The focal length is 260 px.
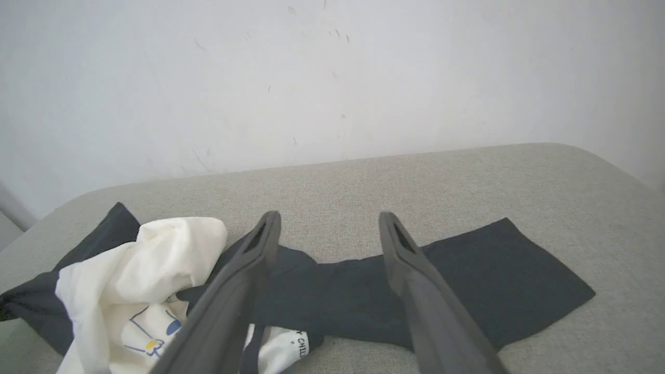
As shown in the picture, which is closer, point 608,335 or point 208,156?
point 608,335

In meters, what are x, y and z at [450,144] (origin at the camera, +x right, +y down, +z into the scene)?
(0.289, -0.103, 0.622)

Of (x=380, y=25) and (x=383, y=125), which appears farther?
(x=383, y=125)

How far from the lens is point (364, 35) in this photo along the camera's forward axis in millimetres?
491

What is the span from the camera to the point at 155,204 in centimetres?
43.6

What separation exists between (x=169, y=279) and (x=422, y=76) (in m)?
0.554

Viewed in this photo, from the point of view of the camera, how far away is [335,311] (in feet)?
0.743

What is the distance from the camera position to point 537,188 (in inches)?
13.61

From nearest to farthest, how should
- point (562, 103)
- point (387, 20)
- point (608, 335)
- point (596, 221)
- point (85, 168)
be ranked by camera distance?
1. point (608, 335)
2. point (596, 221)
3. point (387, 20)
4. point (562, 103)
5. point (85, 168)

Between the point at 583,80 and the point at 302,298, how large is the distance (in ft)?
2.348

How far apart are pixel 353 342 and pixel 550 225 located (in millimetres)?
258

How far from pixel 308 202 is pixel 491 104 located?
0.479 metres

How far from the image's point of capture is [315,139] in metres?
0.628

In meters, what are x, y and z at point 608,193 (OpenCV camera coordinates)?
(0.364, 0.009, 0.320)

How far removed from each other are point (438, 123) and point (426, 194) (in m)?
0.304

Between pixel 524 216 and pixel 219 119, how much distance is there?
61.4 centimetres

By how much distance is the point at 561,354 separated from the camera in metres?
0.184

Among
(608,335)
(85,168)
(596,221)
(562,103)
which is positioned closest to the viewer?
(608,335)

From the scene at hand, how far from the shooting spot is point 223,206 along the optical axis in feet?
1.290

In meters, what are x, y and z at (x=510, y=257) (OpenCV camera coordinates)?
(0.180, 0.072, 0.255)

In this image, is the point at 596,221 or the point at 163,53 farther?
the point at 163,53

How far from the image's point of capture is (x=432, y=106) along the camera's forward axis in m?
0.570

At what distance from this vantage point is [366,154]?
2.117ft
